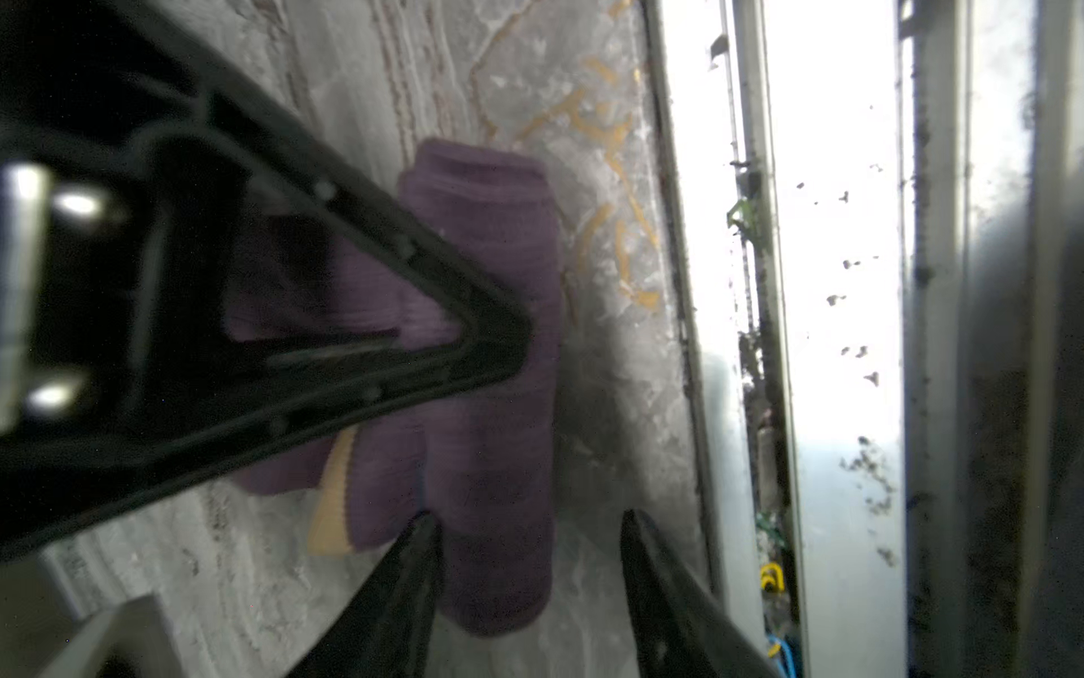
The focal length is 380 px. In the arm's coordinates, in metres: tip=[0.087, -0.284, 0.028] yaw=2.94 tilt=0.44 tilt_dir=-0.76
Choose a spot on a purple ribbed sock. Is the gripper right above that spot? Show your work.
Purple ribbed sock: at (497, 452)
Where the gripper would land: (530, 540)
Error right in the picture ≈ -0.007 m
Error up in the picture ≈ 0.023 m
Picture right, in the arm's axes = (cos(yaw), sin(yaw)) = (cos(2.94), sin(2.94)) = (-0.980, 0.200)
Picture up, in the arm's axes = (-sin(yaw), cos(yaw)) = (-0.200, -0.980)
Move = error right × picture right + error up × picture up = -0.007 × (-0.980, 0.200) + 0.023 × (-0.200, -0.980) = (0.002, -0.024) m
Goal = tip + move = (0.087, -0.284) + (0.002, -0.024) = (0.089, -0.308) m
Length of the move = √(0.002² + (-0.024)²) = 0.024 m
Lined up (within 0.02 m)? 0.024 ≥ 0.02, so no
